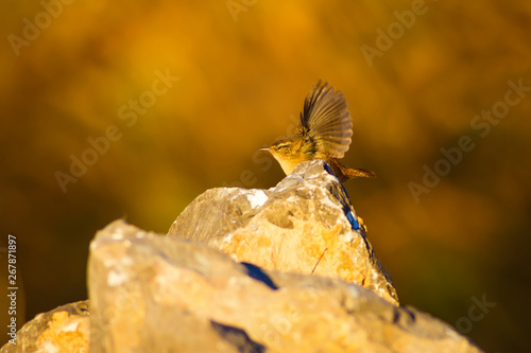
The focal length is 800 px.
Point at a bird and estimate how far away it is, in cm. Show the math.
Pixel: (320, 135)
Edge pixels: (290, 173), (333, 88)
Size in the image = sqrt((333 - 290)**2 + (173 - 88)**2) = 95 px
Actual size ~ 8.3 cm
Distance = focal length * actual size / size in the image = 800 * 8.3 / 95 = 69.9 cm
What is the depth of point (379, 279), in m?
0.531
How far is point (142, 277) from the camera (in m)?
0.431
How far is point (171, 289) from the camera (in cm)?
43.1
